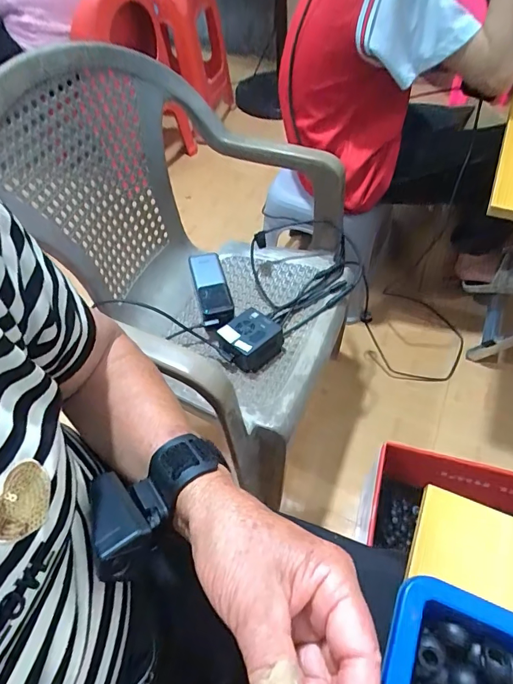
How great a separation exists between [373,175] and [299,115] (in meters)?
0.188

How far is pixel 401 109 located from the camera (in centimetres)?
73.0

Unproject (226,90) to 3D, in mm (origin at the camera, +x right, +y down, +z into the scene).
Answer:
(-126, -1062, 1793)

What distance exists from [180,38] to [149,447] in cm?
174.2

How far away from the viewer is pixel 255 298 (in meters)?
0.766

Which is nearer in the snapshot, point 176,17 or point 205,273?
point 205,273

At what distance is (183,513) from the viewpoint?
0.248 metres

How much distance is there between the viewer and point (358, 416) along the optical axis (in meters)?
0.932

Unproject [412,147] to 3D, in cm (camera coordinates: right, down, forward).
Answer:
(28.6, -35.8, 78.0)

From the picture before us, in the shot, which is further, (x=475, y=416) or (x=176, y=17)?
(x=176, y=17)

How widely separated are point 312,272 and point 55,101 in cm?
45.7

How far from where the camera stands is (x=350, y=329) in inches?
42.74

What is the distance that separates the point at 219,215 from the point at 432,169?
0.940 metres

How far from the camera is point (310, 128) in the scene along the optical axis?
795mm

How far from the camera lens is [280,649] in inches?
7.43

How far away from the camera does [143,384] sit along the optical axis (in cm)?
32.7

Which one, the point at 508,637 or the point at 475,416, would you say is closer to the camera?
the point at 508,637

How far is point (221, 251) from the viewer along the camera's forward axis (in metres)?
0.837

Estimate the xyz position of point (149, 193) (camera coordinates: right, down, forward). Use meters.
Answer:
(-0.176, -0.244, 0.698)

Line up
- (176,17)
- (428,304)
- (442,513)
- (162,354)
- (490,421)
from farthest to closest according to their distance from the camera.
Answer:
(176,17) > (428,304) > (490,421) > (162,354) > (442,513)

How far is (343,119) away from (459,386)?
628mm

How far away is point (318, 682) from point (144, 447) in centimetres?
16.6

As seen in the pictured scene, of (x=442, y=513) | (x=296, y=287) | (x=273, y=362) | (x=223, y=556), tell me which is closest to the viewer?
(x=223, y=556)
